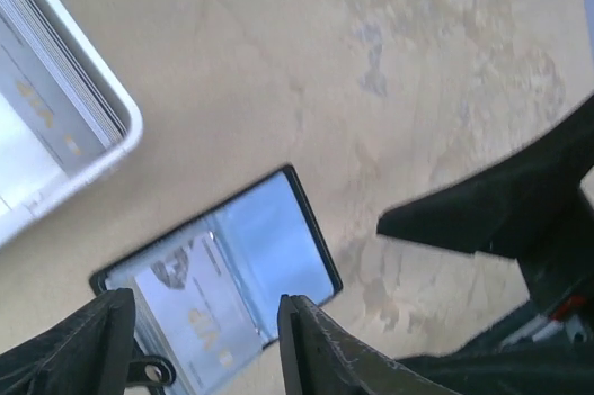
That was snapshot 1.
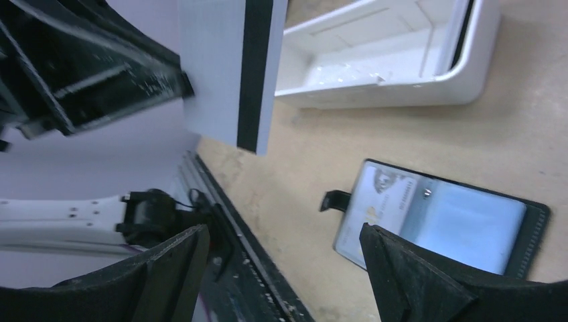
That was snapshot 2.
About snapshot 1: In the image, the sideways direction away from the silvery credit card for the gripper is right.
